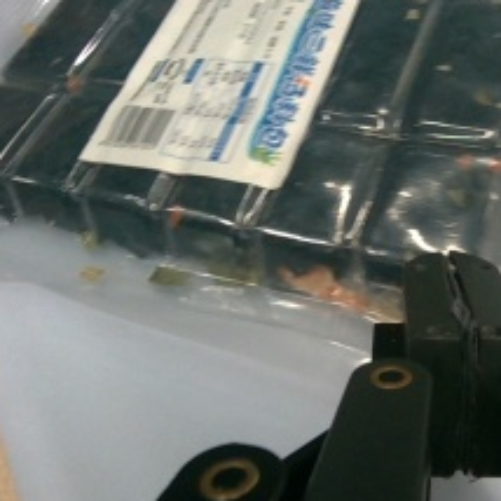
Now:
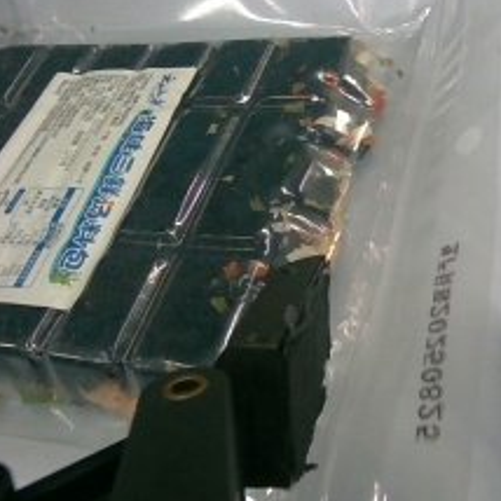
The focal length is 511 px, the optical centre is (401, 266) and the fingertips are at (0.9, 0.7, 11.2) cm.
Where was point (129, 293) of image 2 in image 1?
[346, 178]
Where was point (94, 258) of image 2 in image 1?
[297, 138]
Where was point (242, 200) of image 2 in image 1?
[464, 92]
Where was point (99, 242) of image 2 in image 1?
[299, 122]
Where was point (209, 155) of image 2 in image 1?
[413, 42]
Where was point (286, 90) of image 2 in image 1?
out of view
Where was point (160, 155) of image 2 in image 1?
[355, 37]
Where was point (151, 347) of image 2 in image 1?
[382, 235]
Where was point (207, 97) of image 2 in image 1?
out of view
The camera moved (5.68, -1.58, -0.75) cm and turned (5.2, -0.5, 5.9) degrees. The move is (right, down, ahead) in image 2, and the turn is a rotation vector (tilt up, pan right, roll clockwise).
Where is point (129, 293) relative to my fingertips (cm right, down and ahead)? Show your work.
In image 1: (346, 178)
Lens distortion: small
Without the rotation = (346, 178) rotated by (-5.2, 0.5, -5.9) degrees = (345, 231)
Shift in x = 345 − 129 = 216 px
Pixels from centre = 345 − 401 = -56 px
Depth = (focal length × move right − pixels from centre × move ahead) ÷ shift = (511 × 5.68 − (-56) × (-0.75)) ÷ 216 = (2902.48 − 42) ÷ 216 = 2860.48 ÷ 216 = 13.2 cm
Right of the camera = (x − centre x) × depth ÷ focal length = (129 − 401) × 13.2 ÷ 511 = -7.0 cm
Down from the camera = (y − centre y) × depth ÷ focal length = (293 − 266) × 13.2 ÷ 511 = 0.7 cm
Offset = (right, down, depth) − fingertips = (-7.0, 0.7, 13.2) − (0.9, 0.7, 11.2) = (-7.9, 0.0, 2.0) cm
Is that point where the fingertips would close? no
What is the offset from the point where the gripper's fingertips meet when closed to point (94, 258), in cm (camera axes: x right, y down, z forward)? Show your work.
In image 1: (297, 138)
Lens distortion: small
Without the rotation = (297, 138) rotated by (-5.2, 0.5, -5.9) degrees = (293, 197)
Shift in x = 293 − 94 = 199 px
Pixels from centre = 293 − 401 = -108 px
Depth = (focal length × move right − pixels from centre × move ahead) ÷ shift = (511 × 5.68 − (-108) × (-0.75)) ÷ 199 = (2902.48 − 81) ÷ 199 = 2821.48 ÷ 199 = 14.2 cm
Right of the camera = (x − centre x) × depth ÷ focal length = (94 − 401) × 14.2 ÷ 511 = -8.5 cm
Down from the camera = (y − centre y) × depth ÷ focal length = (258 − 266) × 14.2 ÷ 511 = -0.2 cm
Offset = (right, down, depth) − fingertips = (-8.5, -0.2, 14.2) − (0.9, 0.7, 11.2) = (-9.4, -0.9, 3.0) cm
Is that point where the fingertips would close? no
